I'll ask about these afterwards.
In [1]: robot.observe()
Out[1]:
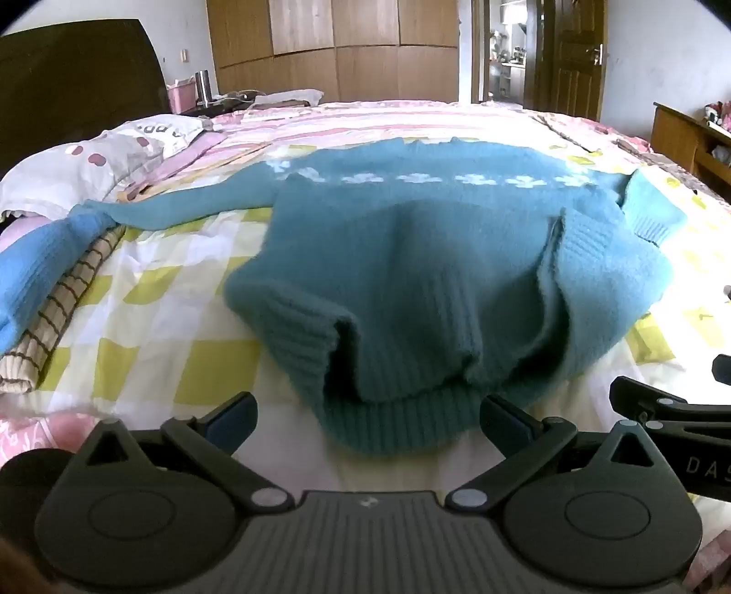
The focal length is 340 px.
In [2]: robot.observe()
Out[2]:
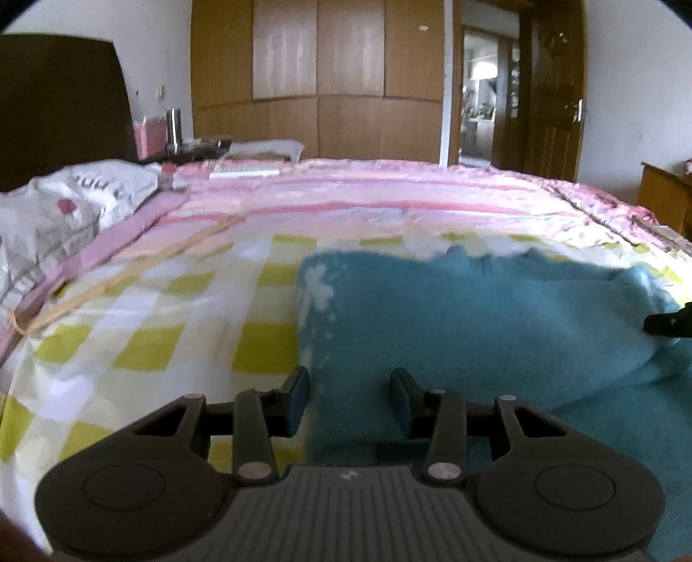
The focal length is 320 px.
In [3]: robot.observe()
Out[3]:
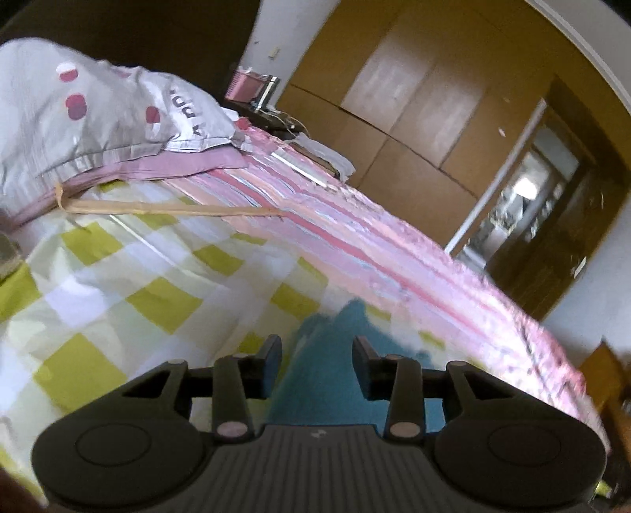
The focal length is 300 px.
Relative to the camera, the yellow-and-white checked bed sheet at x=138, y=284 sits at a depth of 9 inches.
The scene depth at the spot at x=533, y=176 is 132 inches.
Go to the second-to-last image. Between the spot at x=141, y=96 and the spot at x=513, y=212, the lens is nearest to the spot at x=513, y=212.
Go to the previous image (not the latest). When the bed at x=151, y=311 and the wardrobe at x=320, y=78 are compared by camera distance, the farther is the wardrobe.
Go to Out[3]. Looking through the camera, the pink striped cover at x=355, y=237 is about 26 inches away.
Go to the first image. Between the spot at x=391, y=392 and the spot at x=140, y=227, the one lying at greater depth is the spot at x=140, y=227.
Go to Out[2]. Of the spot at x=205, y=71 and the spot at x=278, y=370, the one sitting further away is the spot at x=205, y=71.
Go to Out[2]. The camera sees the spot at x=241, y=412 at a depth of 3 inches.
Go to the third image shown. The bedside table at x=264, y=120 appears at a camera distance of 44 inches.
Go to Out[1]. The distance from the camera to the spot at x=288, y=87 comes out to 75 inches.
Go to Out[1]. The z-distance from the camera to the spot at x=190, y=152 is 28 inches.
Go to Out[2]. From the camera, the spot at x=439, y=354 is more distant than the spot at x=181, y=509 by 5 inches.
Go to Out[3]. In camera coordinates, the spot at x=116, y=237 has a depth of 10 inches.
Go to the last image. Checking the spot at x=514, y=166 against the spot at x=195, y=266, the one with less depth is the spot at x=195, y=266.
